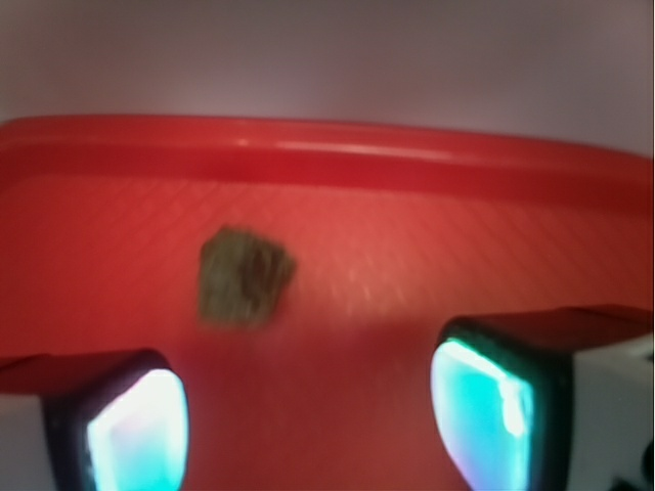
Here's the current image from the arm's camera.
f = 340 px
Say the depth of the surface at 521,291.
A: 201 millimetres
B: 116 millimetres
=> B
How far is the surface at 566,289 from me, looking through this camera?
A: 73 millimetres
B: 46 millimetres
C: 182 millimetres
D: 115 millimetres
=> D
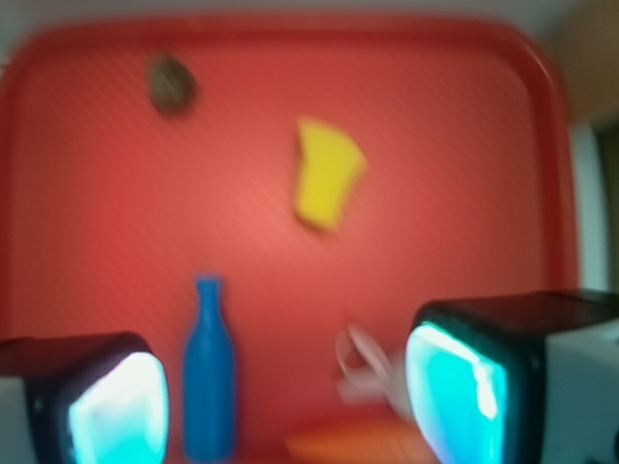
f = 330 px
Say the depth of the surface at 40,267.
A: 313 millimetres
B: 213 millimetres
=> B
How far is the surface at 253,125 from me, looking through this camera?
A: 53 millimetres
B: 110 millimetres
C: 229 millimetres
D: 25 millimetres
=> C
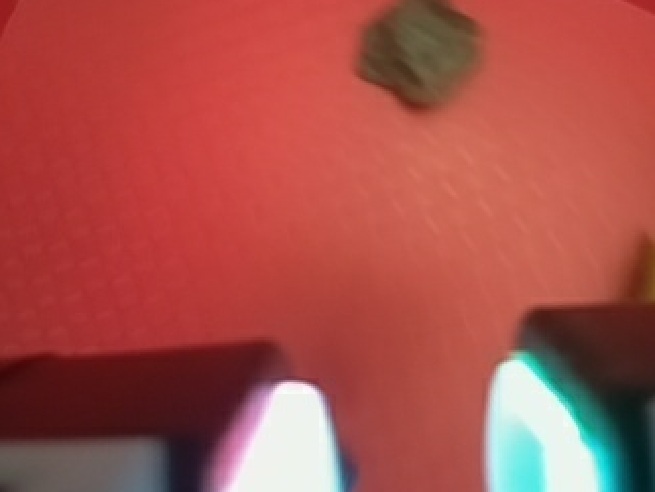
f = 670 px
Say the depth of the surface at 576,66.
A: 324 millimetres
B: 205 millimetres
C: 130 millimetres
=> B
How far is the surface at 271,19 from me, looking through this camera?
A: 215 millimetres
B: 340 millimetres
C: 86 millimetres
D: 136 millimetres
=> A
